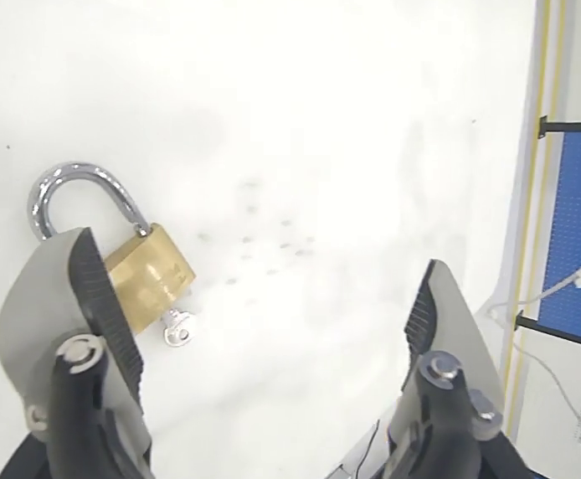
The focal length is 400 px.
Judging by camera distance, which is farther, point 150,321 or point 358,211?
point 358,211

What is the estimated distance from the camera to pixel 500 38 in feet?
1.348

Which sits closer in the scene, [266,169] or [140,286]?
[140,286]

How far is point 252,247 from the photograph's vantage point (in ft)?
0.756

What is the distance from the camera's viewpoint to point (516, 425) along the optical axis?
3370 millimetres

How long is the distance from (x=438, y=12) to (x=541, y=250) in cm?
304.0

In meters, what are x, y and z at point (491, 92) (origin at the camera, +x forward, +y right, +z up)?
(0.426, 0.210, 0.153)

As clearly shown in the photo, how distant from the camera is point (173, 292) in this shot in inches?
7.36

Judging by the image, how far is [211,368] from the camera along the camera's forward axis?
229mm

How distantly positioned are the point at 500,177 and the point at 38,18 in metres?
0.510

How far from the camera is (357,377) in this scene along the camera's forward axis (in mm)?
365

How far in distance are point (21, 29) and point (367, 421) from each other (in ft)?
1.376

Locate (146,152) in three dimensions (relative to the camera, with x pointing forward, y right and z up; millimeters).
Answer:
(174, -63, 38)

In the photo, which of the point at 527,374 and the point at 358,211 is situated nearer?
the point at 358,211

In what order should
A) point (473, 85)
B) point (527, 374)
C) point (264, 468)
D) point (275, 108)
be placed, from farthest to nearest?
point (527, 374)
point (473, 85)
point (264, 468)
point (275, 108)

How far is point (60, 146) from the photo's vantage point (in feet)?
0.488

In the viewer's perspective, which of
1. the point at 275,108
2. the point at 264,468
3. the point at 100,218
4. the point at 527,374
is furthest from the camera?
the point at 527,374

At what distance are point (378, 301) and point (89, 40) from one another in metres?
0.289

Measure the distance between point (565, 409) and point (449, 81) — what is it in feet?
11.980

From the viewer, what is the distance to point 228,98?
0.198 meters

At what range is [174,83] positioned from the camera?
0.580 ft

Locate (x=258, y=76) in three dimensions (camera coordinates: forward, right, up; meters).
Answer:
(0.208, -0.017, 0.083)

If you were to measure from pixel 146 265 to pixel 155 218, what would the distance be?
2.2 cm
